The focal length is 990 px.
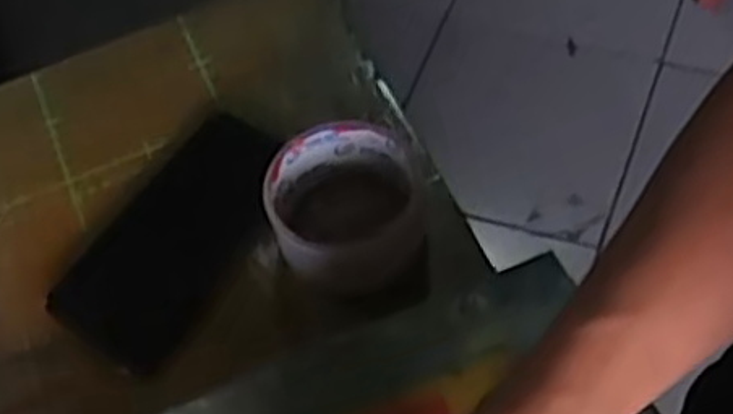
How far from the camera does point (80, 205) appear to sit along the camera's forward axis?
2.048 feet

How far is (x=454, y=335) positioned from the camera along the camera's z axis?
1.641 ft

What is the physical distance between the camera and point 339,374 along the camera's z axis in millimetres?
493

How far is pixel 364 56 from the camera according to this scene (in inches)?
25.71

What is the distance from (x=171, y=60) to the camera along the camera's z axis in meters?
0.69

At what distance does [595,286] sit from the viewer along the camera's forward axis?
40.4 centimetres

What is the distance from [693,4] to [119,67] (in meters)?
1.62

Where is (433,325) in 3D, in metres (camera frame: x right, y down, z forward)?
(0.034, 0.061, 0.505)

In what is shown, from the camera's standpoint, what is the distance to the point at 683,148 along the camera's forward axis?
16.70 inches

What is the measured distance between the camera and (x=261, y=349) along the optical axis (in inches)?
21.47

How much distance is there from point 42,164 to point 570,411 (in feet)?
1.40

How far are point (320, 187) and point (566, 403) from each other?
27.5cm

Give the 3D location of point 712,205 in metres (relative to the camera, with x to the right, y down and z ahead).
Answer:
(0.136, 0.000, 0.394)

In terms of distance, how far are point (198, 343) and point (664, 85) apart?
5.169 feet

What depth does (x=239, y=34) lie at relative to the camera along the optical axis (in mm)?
668

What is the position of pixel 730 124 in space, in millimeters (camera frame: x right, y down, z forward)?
(149, -33, 413)
